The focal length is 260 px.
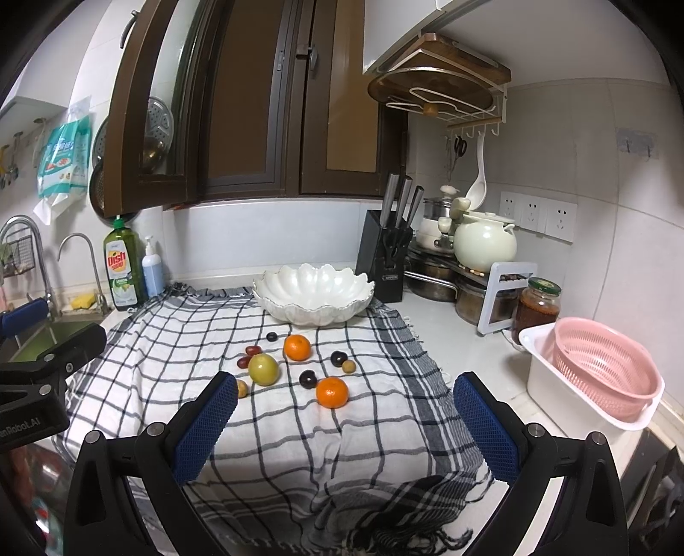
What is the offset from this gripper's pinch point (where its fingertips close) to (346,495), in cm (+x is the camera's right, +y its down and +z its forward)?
(-0.1, 16.7, 8.2)

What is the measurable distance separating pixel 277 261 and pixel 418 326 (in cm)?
44.2

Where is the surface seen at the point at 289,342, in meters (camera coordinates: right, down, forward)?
(-0.095, 0.081, 0.435)

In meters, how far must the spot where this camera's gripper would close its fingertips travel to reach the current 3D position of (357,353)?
0.35

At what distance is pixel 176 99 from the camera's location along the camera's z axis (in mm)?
450

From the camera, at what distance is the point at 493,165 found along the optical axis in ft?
2.04

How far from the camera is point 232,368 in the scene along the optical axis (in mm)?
403

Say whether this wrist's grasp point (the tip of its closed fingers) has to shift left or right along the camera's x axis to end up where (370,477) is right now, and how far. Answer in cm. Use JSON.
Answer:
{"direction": "right", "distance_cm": 2.5}

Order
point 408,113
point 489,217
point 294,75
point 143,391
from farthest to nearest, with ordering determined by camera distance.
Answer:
point 408,113
point 294,75
point 489,217
point 143,391

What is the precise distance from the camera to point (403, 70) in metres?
0.39

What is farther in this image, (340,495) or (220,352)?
(220,352)

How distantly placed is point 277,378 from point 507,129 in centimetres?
84.1

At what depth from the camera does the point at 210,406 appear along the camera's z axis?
3.30 inches

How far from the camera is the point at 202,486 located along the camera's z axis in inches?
8.03

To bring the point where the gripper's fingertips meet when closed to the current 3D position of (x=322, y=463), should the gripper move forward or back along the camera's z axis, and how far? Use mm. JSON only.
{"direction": "forward", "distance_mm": 127}

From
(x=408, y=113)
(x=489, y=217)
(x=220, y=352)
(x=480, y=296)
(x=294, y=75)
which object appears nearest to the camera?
(x=220, y=352)

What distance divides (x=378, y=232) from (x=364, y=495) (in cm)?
53.0

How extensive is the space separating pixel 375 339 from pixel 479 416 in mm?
438

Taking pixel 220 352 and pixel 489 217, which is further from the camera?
pixel 489 217

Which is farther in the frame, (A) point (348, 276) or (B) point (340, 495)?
(A) point (348, 276)

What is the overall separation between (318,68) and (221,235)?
614mm

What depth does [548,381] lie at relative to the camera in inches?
11.60

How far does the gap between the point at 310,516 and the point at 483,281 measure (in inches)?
20.45

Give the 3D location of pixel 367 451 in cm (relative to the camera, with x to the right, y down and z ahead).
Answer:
(2.5, 18.5, 27.2)

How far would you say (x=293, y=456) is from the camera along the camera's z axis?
0.26m

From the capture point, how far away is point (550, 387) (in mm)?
288

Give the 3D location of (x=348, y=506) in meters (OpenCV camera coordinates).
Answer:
(0.003, 0.209, 0.198)
